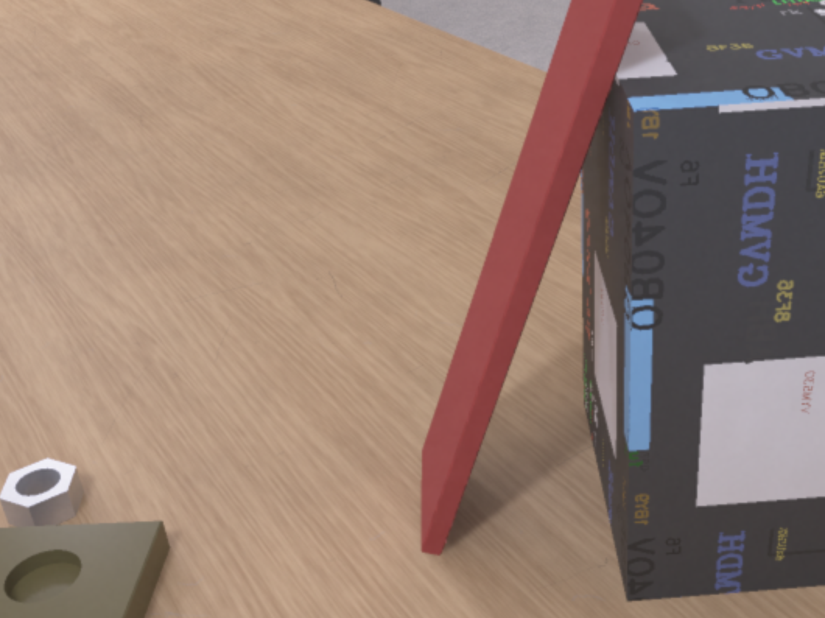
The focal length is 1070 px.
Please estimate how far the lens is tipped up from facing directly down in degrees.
60
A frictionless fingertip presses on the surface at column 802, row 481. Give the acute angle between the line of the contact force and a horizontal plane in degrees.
0
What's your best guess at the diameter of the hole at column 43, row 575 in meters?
0.019
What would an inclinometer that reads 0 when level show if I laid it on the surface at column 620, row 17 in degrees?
89
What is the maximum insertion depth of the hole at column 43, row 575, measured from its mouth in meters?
0.005
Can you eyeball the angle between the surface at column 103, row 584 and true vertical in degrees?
90
